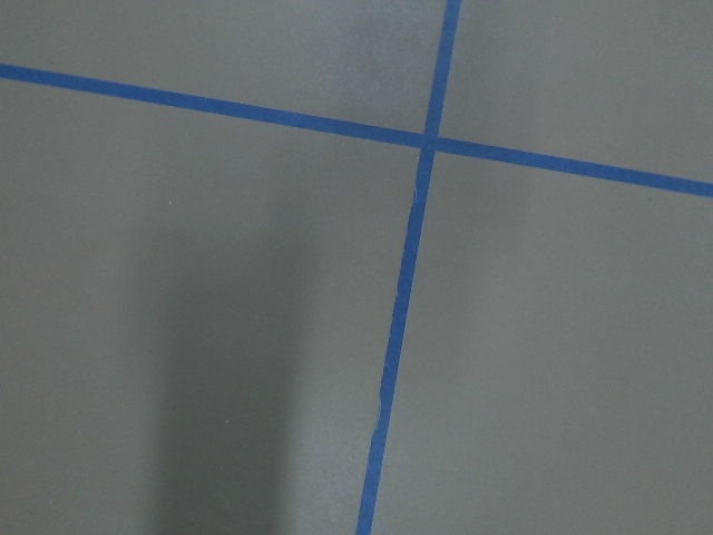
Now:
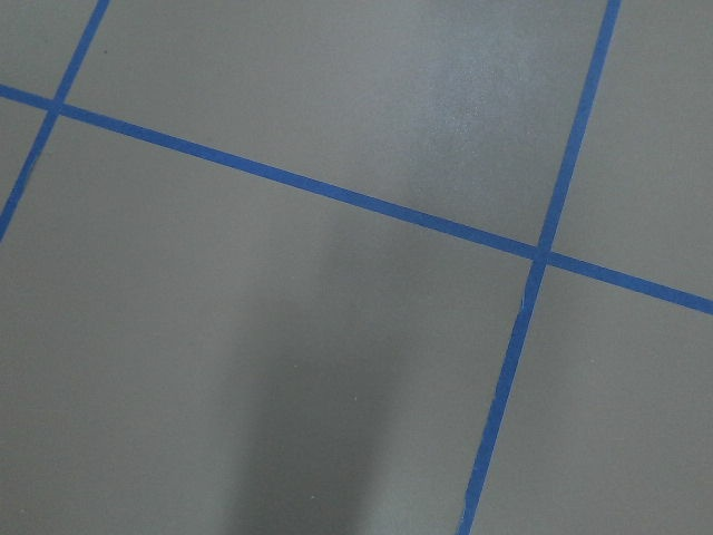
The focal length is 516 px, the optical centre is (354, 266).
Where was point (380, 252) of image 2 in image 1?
[261, 162]
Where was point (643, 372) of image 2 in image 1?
[541, 247]
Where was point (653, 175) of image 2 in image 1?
[534, 42]
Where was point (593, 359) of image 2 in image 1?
[491, 241]
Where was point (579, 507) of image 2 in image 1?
[491, 386]
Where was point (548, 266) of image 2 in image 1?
[437, 153]
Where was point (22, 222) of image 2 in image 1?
out of view
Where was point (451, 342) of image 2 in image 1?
[348, 245]
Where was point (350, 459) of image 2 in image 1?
[260, 378]
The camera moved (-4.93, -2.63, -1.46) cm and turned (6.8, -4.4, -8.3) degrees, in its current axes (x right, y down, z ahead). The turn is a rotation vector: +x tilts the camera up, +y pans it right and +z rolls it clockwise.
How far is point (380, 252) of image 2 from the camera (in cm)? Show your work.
Same point in image 1: (261, 162)
Lens distortion: small
Corrected for the turn = (261, 162) rotated by (-6.8, 4.4, 8.3) degrees = (314, 216)
Disparity in x = 314 - 380 = -66 px
Pixels from centre = 314 - 354 = -40 px
Depth = (focal length * move right - pixels from centre * move ahead) / disparity = (516 * (-4.93) - (-40) * (-1.46)) / (-66) = (-2543.88 - 58.4) / (-66) = -2602.28 / (-66) = 39.4 cm
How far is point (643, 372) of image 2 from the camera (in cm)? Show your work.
Same point in image 1: (541, 247)
Lens distortion: small
Corrected for the turn = (541, 247) rotated by (-6.8, 4.4, 8.3) degrees = (585, 340)
Disparity in x = 585 - 643 = -58 px
Pixels from centre = 585 - 354 = 231 px
Depth = (focal length * move right - pixels from centre * move ahead) / disparity = (516 * (-4.93) - 231 * (-1.46)) / (-58) = (-2543.88 - (-337.26)) / (-58) = -2206.62 / (-58) = 38.0 cm
